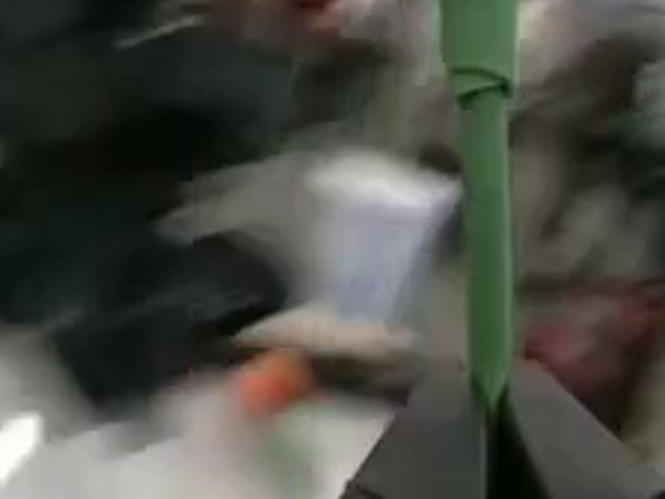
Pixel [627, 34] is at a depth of 4.377 m.
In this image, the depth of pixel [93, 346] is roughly 0.333 m.
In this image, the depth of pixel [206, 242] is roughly 0.359 m.
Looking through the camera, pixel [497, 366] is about 0.099 m away.
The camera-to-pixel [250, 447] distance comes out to 0.619 m.
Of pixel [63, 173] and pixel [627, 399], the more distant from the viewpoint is pixel [627, 399].
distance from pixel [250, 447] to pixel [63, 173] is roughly 0.324 m
